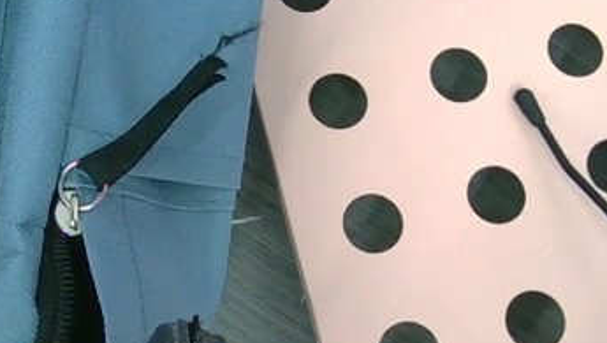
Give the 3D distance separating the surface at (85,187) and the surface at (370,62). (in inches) Approximately 4.8 inches
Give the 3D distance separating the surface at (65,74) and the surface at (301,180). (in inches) Approximately 3.6 inches
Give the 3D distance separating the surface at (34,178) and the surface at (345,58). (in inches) Approximately 4.8 inches
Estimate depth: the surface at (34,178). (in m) Approximately 0.186 metres
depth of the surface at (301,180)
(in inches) Approximately 10.0 inches
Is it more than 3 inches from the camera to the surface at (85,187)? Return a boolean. True
